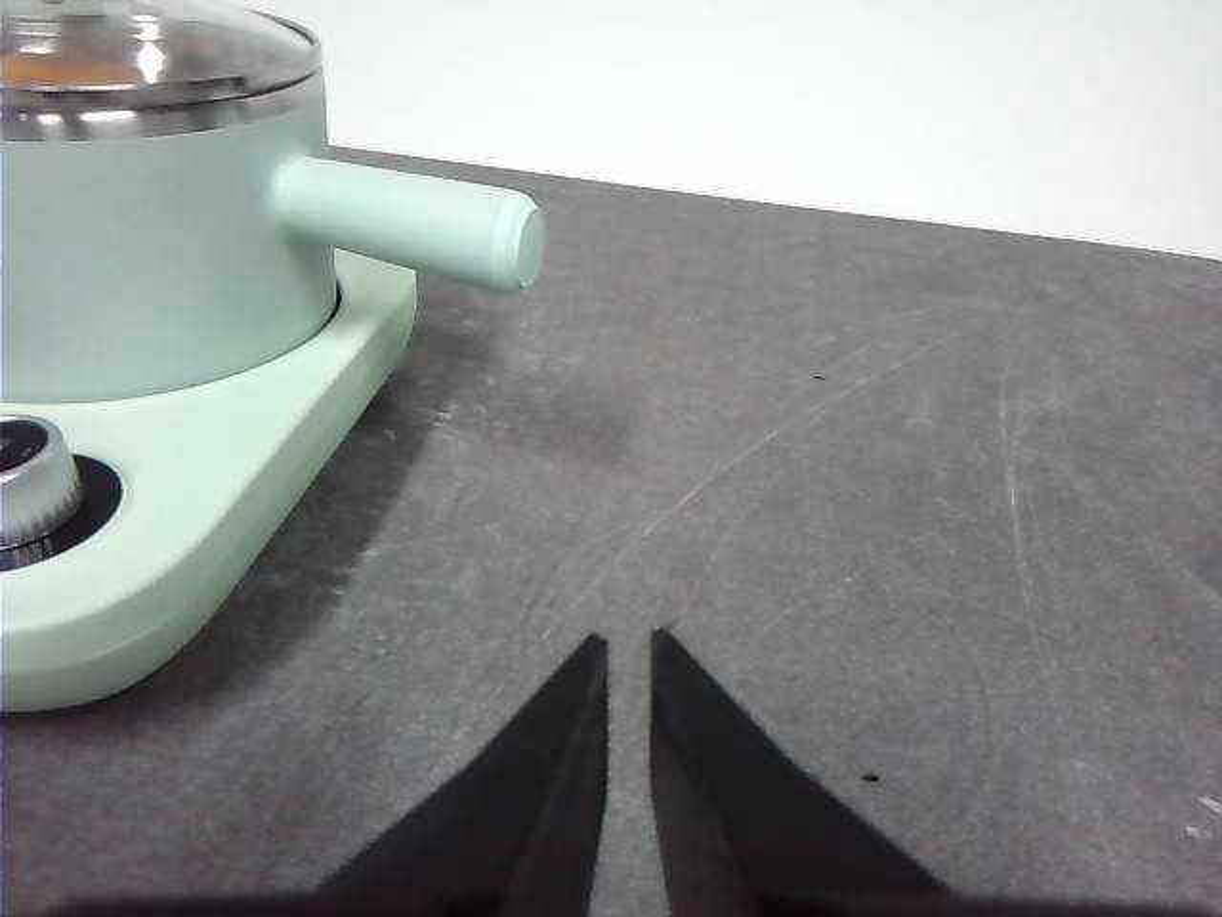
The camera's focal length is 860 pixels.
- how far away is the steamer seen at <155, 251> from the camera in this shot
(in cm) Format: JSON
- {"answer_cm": 25.4}
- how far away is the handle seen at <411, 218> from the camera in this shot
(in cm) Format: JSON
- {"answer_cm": 26.8}
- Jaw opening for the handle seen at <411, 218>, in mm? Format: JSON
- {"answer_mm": 29}
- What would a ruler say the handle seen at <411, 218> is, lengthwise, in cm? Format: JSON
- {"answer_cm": 8.8}
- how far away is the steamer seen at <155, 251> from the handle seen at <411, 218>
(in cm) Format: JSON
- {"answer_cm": 7.4}
